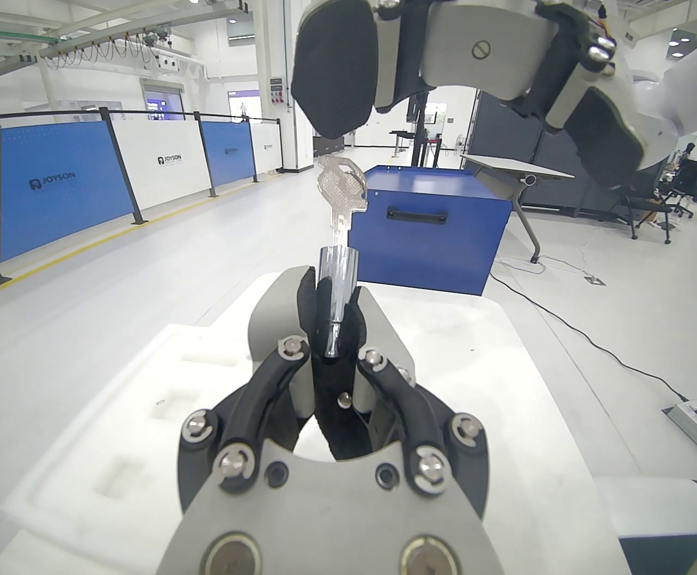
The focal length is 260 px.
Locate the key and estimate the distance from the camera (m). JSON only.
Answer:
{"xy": [342, 187], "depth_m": 0.124}

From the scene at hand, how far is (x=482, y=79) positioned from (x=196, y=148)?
449.6 centimetres

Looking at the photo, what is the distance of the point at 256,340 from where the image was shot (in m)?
0.09

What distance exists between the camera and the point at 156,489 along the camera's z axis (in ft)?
0.79

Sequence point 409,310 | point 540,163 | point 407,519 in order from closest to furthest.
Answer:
point 407,519
point 409,310
point 540,163

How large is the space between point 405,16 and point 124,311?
1.97 m

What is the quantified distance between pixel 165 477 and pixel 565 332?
193.7 cm

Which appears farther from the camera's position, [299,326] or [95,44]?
[95,44]

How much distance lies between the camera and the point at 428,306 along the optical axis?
583 millimetres

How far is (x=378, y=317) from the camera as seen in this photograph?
0.10 m

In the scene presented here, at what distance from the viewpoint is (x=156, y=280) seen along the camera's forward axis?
1866 mm

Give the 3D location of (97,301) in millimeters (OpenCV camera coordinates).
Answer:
(-1554, 58, 1638)

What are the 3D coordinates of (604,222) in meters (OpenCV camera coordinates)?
(3.917, -1.013, 3.495)

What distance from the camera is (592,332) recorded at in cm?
145.2

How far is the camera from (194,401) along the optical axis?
1.078ft

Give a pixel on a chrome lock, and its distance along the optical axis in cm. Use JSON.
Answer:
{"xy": [336, 283], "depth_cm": 11.2}

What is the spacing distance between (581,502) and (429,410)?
359mm

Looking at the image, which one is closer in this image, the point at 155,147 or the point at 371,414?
the point at 371,414

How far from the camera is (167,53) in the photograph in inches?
181.68
